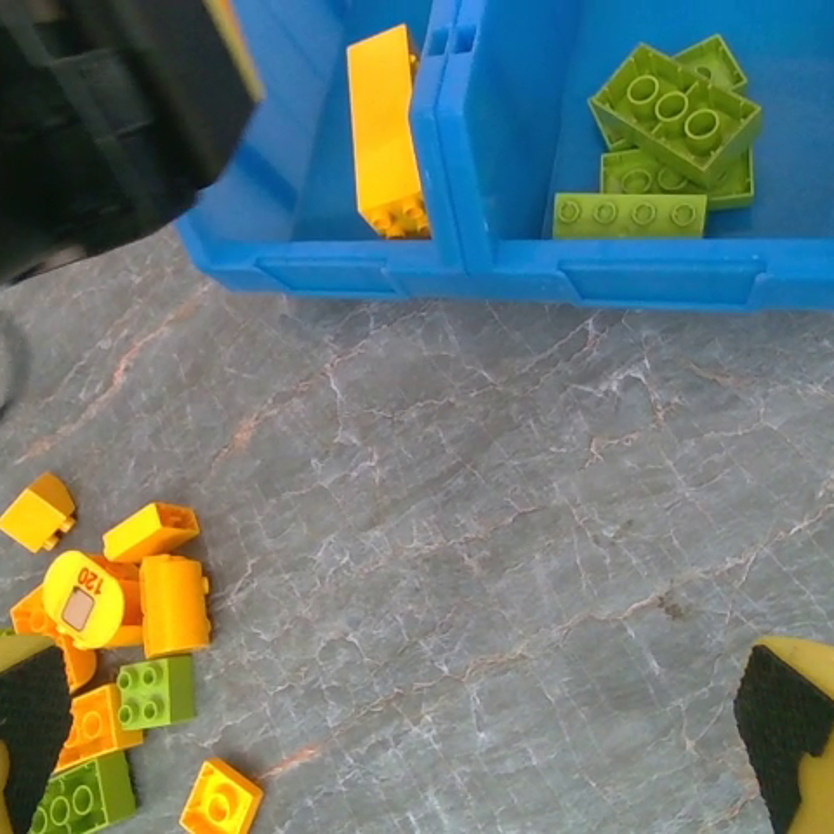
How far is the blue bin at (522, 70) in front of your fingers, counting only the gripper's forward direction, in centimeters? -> 26 cm more.
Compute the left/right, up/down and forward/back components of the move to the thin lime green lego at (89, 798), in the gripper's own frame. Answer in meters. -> It's 0.16 m left, 0.25 m down and 0.15 m forward in the gripper's frame.
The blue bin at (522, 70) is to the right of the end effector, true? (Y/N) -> Y
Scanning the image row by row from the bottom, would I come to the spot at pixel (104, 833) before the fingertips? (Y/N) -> Y.
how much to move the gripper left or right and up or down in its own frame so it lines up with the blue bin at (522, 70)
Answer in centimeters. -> The alignment correction needed for the blue bin at (522, 70) in the end effector's frame is 5 cm right and 8 cm up.
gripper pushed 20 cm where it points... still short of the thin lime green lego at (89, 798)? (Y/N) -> N
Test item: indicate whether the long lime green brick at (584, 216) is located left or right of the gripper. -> Right, I think.
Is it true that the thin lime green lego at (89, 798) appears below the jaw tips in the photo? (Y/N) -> Y.
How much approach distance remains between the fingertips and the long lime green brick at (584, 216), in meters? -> 0.24 m from the fingertips.
